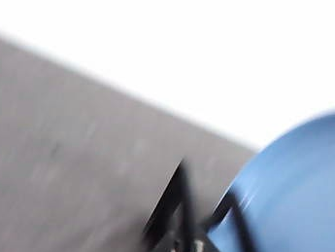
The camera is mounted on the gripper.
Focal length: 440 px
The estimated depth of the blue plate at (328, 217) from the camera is 13.6in.
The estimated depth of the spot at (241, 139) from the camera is 30.9in.
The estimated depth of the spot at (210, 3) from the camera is 27.3in.
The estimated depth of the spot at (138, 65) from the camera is 28.9in.
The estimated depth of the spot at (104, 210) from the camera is 16.5in.
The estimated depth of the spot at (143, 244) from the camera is 15.6in.
